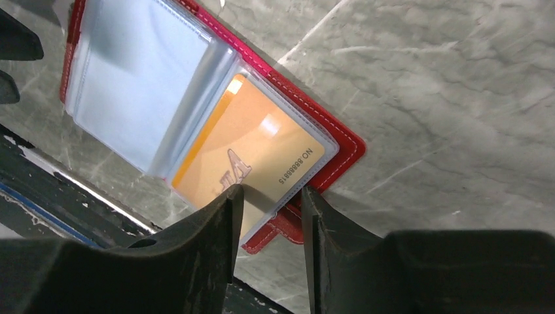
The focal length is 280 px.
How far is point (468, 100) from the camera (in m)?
0.113
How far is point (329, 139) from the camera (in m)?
0.131
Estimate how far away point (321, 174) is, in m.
0.147
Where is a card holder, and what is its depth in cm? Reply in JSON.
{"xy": [120, 78], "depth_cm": 14.3}
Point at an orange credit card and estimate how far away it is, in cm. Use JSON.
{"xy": [255, 150], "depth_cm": 14.0}
